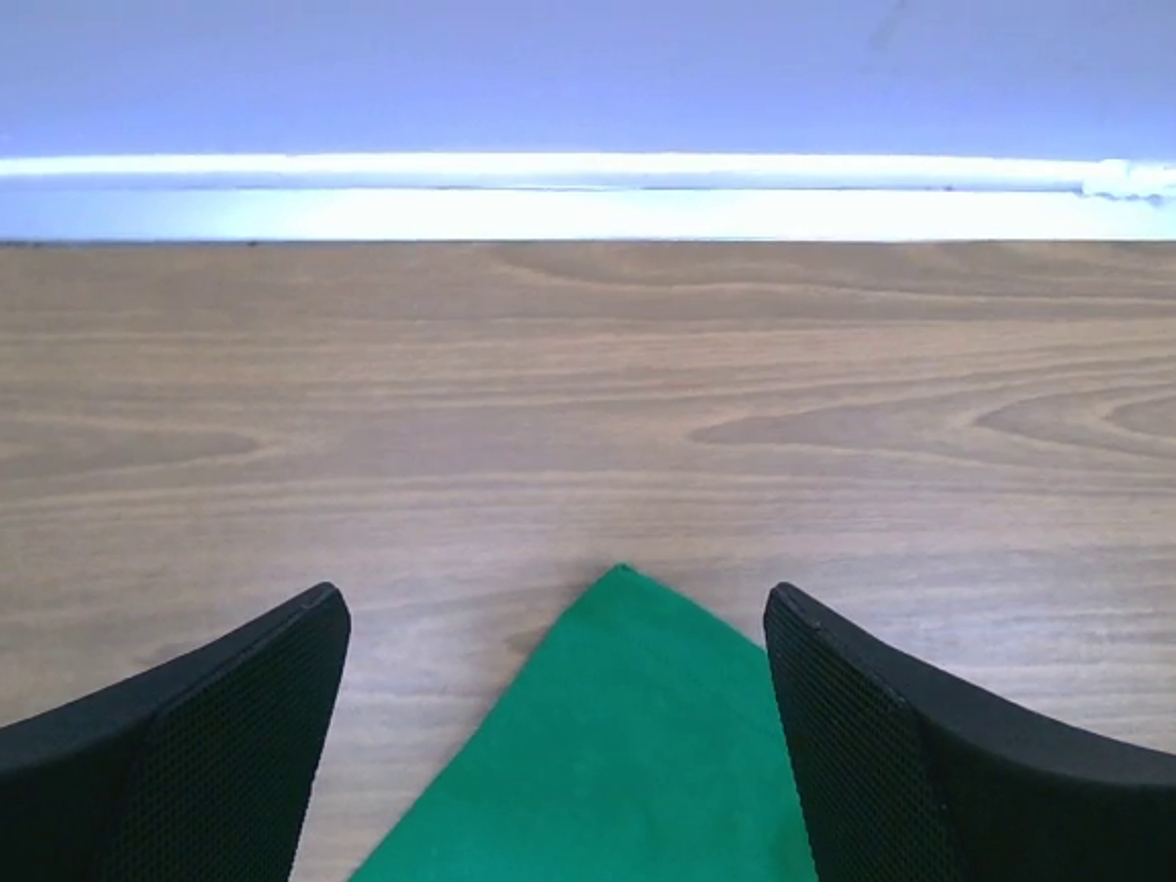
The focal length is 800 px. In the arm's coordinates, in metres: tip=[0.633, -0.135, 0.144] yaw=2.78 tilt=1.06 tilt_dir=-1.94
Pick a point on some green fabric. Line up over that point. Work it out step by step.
Green fabric: at (613, 836)
Spot straight below the gripper: (564, 622)
Offset right in the image ~ 0.015 m
Offset up in the image ~ -0.066 m
Image right, in the arm's axes = (cos(yaw), sin(yaw)) = (cos(2.78), sin(2.78)) = (-0.935, 0.354)
Image up, in the arm's axes = (-sin(yaw), cos(yaw)) = (-0.354, -0.935)
Move = offset right * image right + offset up * image up = 0.015 * (-0.935, 0.354) + (-0.066) * (-0.354, -0.935) = (0.009, 0.067) m
New position = tip + move = (0.633, -0.135) + (0.009, 0.067) = (0.642, -0.068) m
Distance to move = sqrt(0.009**2 + 0.067**2) = 0.068 m
Lined up before moving (within 0.02 m)? 0.068 >= 0.02, so no
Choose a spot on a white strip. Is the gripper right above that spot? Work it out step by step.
White strip: at (178, 172)
Spot straight below the gripper: (564, 622)
Offset right in the image ~ -0.133 m
Offset up in the image ~ 0.155 m
Image right, in the arm's axes = (cos(yaw), sin(yaw)) = (cos(2.78), sin(2.78)) = (-0.935, 0.354)
Image up, in the arm's axes = (-sin(yaw), cos(yaw)) = (-0.354, -0.935)
Move = offset right * image right + offset up * image up = -0.133 * (-0.935, 0.354) + 0.155 * (-0.354, -0.935) = (0.069, -0.192) m
New position = tip + move = (0.633, -0.135) + (0.069, -0.192) = (0.702, -0.327) m
Distance to move = sqrt(0.069**2 + (-0.192)**2) = 0.204 m
Lined up (within 0.02 m)? 0.204 >= 0.02, so no
